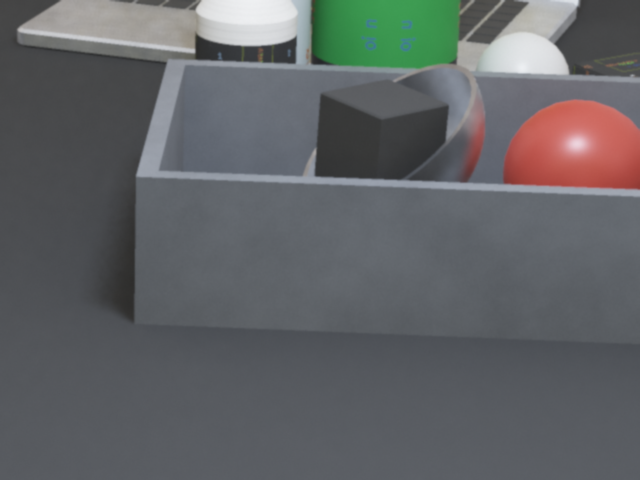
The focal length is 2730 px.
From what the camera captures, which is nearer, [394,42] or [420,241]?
[420,241]

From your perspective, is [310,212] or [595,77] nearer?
[310,212]

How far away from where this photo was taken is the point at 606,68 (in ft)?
5.381

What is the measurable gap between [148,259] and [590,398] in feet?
0.730

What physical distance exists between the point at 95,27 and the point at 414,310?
0.523 metres

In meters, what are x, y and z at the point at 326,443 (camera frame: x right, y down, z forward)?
(0.003, 0.089, 1.193)

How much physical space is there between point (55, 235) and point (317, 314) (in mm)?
185

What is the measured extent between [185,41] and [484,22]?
0.206m

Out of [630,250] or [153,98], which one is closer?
[630,250]

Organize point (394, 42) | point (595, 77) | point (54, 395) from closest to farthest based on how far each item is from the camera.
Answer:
point (54, 395) → point (595, 77) → point (394, 42)

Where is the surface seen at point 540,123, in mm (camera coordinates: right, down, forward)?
(113, -60, 1400)

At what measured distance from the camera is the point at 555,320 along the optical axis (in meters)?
1.311

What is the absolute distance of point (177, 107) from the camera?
142.1cm

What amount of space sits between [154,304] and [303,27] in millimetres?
328

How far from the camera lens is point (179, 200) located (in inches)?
50.99

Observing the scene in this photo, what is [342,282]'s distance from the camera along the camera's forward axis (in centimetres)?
130.7

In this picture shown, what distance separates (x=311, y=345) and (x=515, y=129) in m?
0.237

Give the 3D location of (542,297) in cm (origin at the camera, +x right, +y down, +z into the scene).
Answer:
(10.7, 2.8, 130.8)

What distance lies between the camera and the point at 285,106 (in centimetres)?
147.7

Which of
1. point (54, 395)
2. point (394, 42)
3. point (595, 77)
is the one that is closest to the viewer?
point (54, 395)

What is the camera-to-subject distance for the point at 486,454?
1.188 meters

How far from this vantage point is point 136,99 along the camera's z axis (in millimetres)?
1662

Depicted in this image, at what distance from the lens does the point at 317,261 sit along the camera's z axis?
130.4 centimetres
